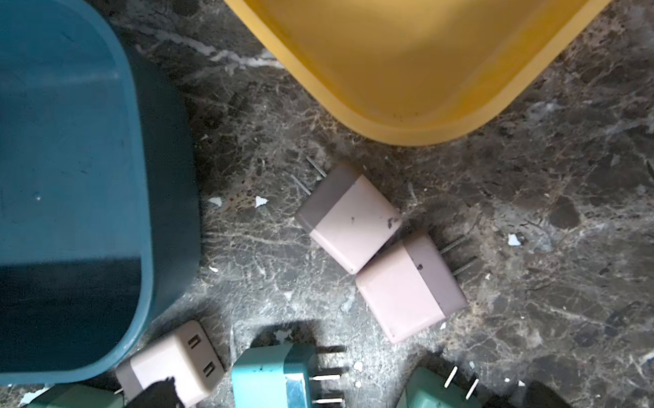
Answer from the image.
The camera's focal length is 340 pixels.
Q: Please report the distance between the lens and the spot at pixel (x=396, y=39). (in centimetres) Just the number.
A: 18.9
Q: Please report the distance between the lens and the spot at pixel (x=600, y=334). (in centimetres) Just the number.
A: 18.3
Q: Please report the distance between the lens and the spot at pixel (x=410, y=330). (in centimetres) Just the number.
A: 17.4
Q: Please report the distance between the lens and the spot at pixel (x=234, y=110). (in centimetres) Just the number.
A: 20.8
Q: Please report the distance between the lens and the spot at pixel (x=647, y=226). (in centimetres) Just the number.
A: 17.6
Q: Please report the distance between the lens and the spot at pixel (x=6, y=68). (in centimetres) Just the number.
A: 21.1
